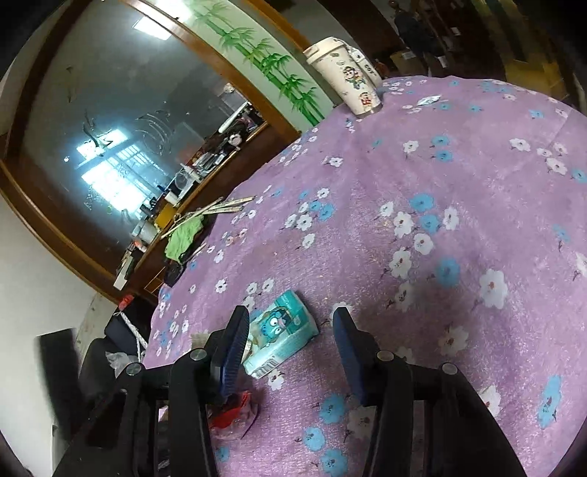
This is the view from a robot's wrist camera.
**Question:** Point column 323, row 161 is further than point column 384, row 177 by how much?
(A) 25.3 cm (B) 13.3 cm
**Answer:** B

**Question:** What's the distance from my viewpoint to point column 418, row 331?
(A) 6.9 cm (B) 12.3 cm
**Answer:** B

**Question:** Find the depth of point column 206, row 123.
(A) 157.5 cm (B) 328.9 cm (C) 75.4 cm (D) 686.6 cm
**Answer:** C

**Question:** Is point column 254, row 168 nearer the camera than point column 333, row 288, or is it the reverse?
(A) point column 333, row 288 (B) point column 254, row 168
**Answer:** A

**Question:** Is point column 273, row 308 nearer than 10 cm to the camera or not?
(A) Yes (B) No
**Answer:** B

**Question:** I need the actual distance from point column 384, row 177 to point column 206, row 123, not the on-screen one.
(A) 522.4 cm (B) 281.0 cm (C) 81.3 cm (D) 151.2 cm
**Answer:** C

